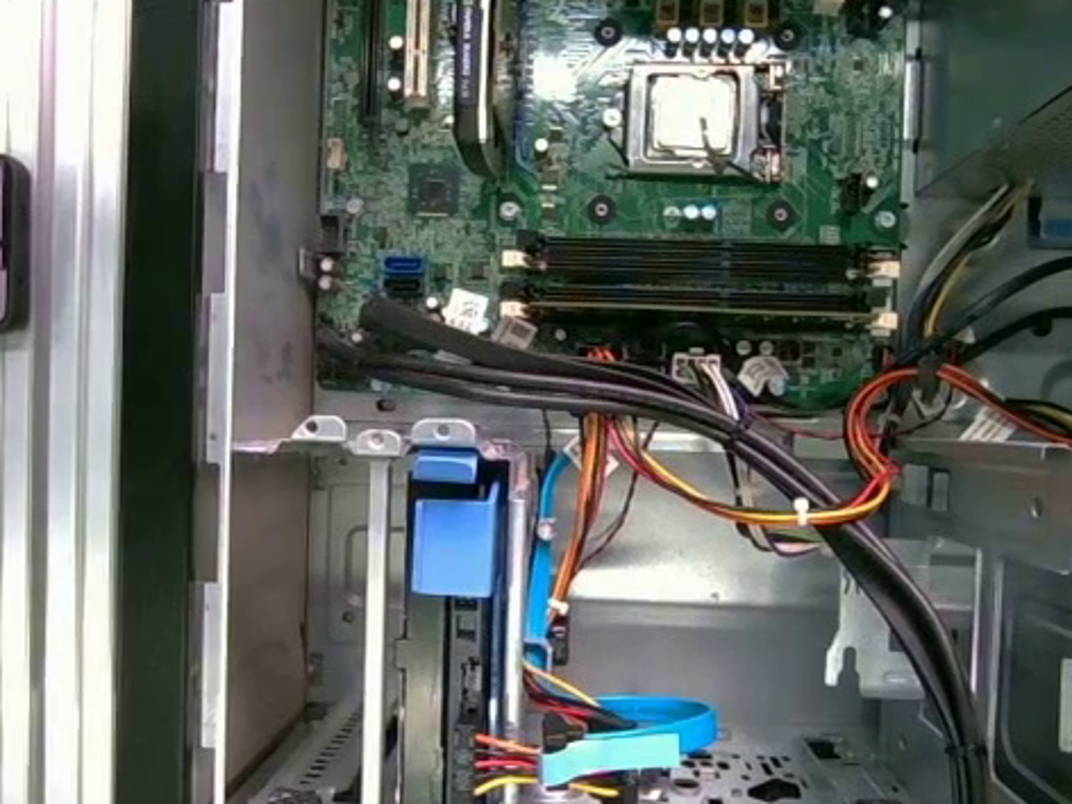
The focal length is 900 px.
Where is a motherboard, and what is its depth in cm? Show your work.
Position in the image: (612, 110)
Opposite edges: (324, 139), (900, 151)
Apparent size = √((900 - 324)² + (151 - 139)²) = 576 px
Physical size ≈ 24.3 cm
Distance = focal length · physical size / apparent size = 900 · 24.3 / 576 = 38.0 cm
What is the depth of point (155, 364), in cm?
23.0
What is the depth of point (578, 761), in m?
0.209
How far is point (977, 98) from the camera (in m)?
0.324
